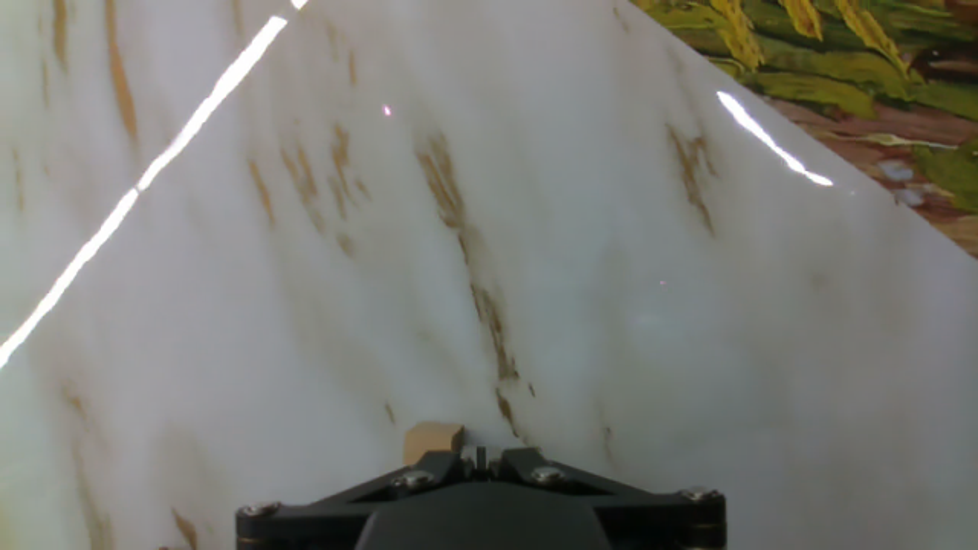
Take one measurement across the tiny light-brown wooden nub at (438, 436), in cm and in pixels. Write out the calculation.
True size: about 2.3 cm
Edges: (404, 446), (463, 430)
Apparent size = sqrt((463 - 404)^2 + (446 - 430)^2) = 61 px
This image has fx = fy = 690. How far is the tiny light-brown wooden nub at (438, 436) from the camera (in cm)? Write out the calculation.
Depth = focal length * true size / apparent size = 690 * 2.3 / 61 = 26.0 cm
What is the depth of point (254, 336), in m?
0.290
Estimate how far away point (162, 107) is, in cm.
30.3
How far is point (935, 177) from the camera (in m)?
0.252
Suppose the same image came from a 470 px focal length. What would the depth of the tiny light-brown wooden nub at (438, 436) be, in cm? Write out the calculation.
Depth = focal length * true size / apparent size = 470 * 2.3 / 61 = 17.7 cm
